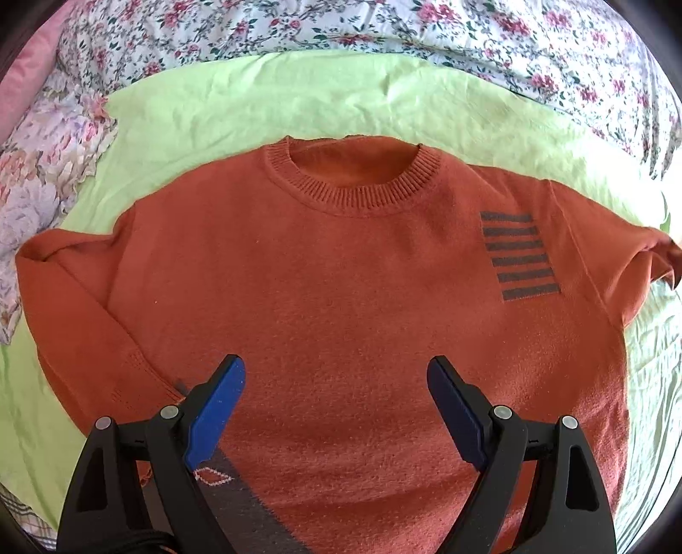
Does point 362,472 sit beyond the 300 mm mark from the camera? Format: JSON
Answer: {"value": false}
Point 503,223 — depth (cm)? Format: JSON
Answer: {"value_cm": 20.1}
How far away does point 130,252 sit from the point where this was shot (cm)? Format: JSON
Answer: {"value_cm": 18.2}
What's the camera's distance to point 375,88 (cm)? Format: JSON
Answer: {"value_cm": 24.1}
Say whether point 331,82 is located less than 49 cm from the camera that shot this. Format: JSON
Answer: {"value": true}
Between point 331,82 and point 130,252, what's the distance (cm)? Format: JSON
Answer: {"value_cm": 28.1}
